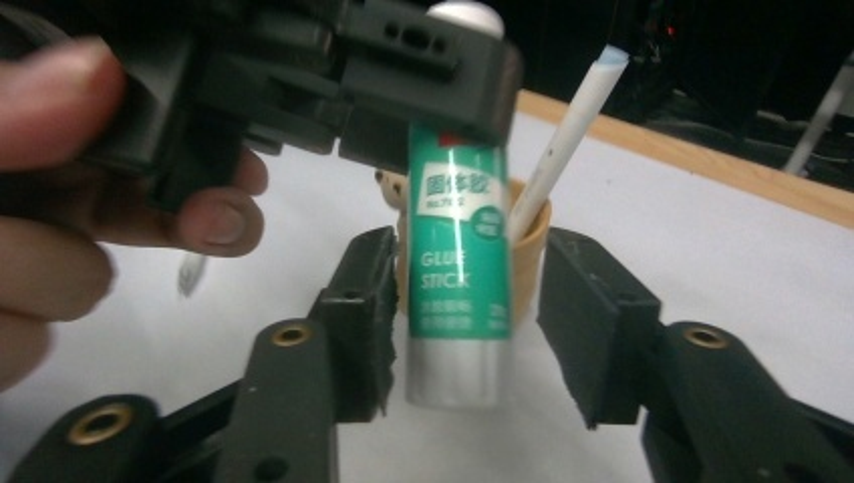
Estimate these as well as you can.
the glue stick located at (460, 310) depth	8 cm.
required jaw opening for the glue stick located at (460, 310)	2 cm.
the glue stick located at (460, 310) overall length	5 cm.
